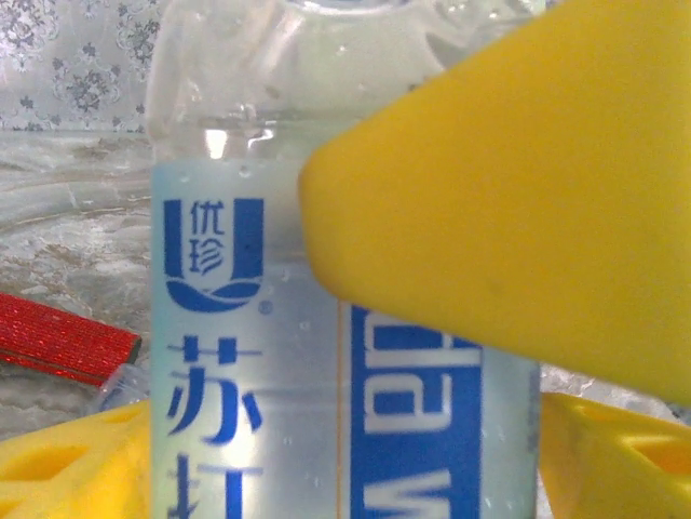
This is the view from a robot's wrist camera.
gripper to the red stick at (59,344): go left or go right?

left

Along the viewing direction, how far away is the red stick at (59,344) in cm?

approximately 26.4 centimeters

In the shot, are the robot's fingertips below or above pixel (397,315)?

below

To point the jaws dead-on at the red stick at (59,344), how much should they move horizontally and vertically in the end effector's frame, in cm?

left: 18.7 centimeters and down: 9.0 centimeters

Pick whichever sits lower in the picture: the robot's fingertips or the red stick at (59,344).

the robot's fingertips

